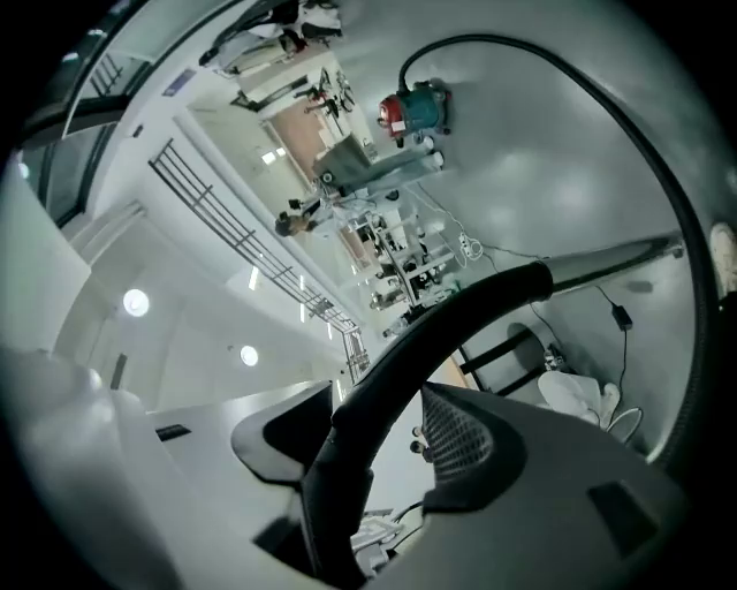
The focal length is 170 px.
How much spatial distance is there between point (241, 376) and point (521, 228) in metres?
6.347

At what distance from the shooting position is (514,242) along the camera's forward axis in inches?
39.90

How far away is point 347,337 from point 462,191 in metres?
7.265

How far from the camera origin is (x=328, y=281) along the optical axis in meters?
4.888

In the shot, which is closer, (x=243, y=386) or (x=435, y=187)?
(x=435, y=187)

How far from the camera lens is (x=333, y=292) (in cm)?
521.3

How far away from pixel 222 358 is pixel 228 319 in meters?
1.170

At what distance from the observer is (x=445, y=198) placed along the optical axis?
1680 millimetres

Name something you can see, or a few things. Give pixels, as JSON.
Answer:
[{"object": "thin hose", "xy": [646, 149]}]

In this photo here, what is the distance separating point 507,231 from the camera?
103.3 centimetres

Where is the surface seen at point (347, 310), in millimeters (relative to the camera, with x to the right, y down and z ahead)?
(-941, 442, 6064)

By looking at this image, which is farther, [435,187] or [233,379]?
[233,379]

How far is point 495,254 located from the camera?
4.221 feet

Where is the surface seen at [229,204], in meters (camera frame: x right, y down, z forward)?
(-2.844, -1.846, 2.605)

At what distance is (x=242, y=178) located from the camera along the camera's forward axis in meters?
2.402

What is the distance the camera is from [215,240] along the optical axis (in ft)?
10.201

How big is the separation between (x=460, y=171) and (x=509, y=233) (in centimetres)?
66.6
